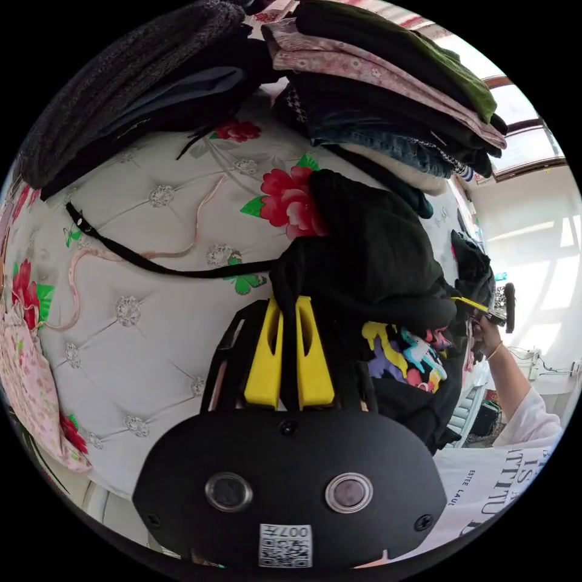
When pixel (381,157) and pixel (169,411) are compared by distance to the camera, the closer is pixel (169,411).
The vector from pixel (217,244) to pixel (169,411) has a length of 22.3 centimetres.
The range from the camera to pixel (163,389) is 15.2 centimetres.
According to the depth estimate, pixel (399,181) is 32.0 centimetres from the camera.
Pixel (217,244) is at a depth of 19.3 centimetres.
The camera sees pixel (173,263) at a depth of 17.1 centimetres.
